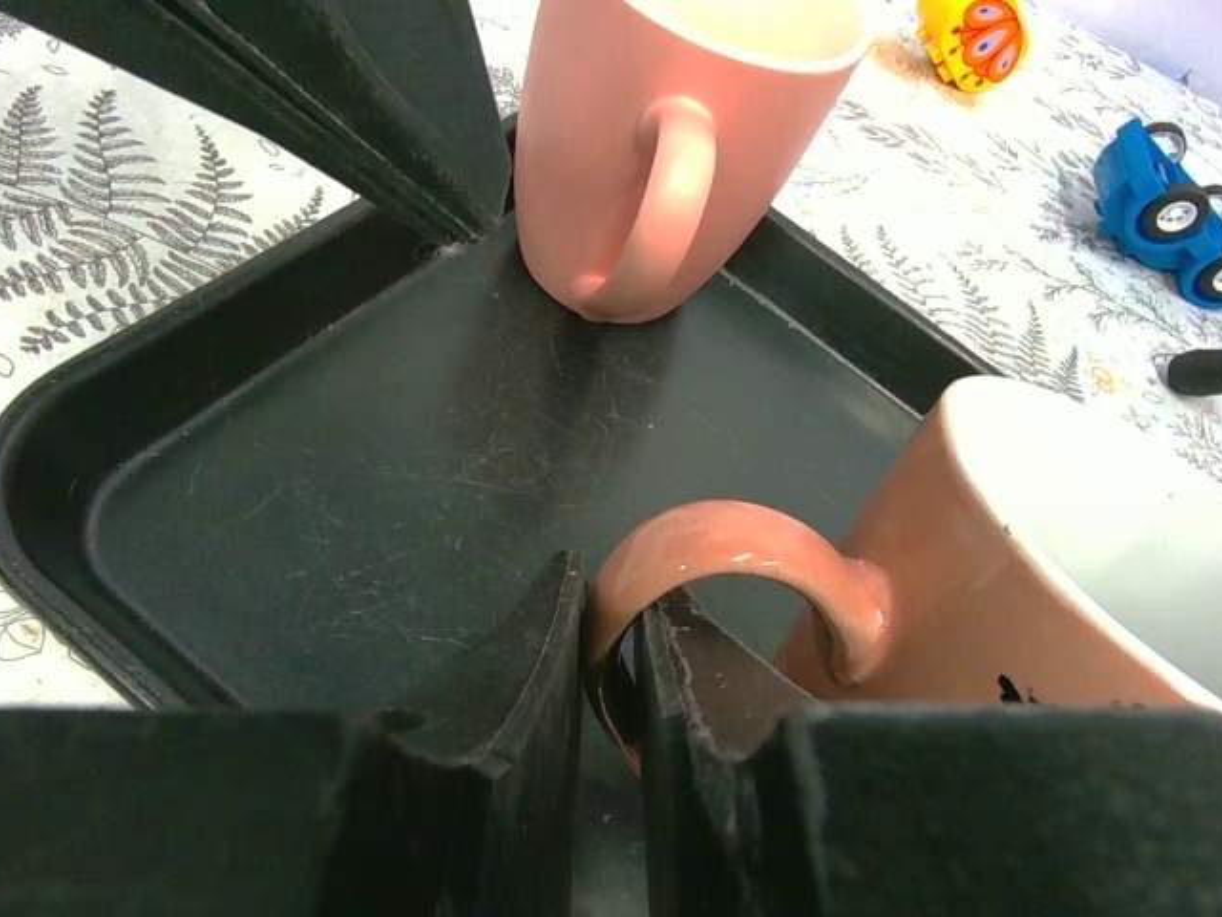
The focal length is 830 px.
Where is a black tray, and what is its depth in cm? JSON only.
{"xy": [287, 486], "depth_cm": 20.6}
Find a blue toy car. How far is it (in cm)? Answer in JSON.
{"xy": [1163, 214], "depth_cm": 36.2}
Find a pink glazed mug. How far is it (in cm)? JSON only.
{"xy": [680, 90], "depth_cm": 18.5}
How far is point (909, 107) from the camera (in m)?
0.41
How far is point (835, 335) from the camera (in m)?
0.29
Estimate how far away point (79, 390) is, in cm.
18.1
